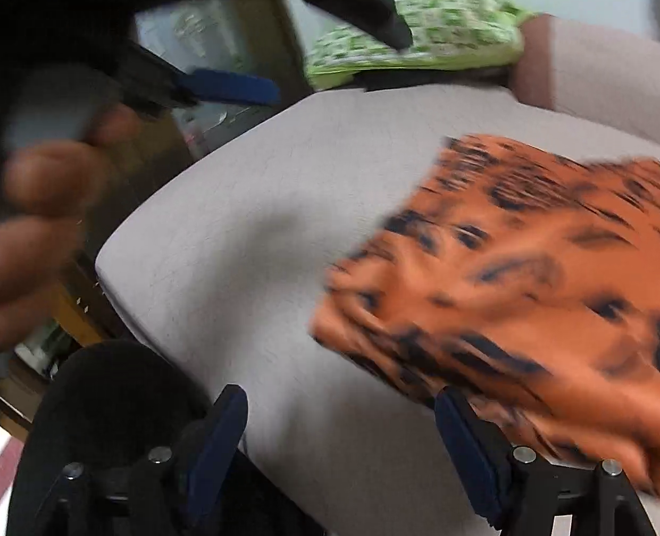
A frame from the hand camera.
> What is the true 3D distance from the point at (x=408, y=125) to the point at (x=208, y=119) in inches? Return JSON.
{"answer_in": 34.0}
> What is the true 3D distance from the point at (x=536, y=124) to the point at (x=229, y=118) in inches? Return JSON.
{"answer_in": 39.2}
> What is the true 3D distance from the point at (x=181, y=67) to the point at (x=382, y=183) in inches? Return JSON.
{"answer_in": 39.6}
